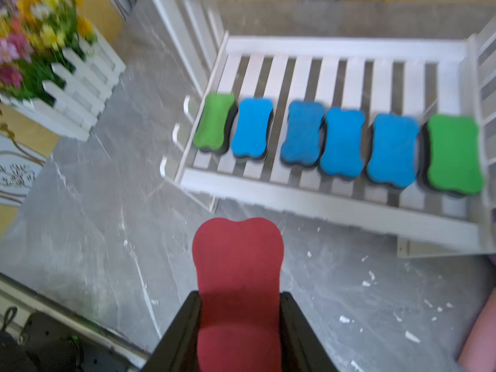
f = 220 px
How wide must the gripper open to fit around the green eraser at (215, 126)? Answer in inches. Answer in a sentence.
The green eraser at (215, 126) is roughly 1.5 in across.

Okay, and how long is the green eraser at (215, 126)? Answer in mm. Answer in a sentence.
From one end to the other, the green eraser at (215, 126) is roughly 72 mm.

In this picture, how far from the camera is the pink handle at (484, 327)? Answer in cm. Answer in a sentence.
The camera sees the pink handle at (484, 327) at a depth of 25.5 cm.

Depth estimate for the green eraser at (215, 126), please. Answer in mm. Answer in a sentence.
The depth of the green eraser at (215, 126) is 249 mm.

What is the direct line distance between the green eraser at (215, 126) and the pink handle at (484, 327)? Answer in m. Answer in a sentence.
The distance of the green eraser at (215, 126) from the pink handle at (484, 327) is about 0.382 m.

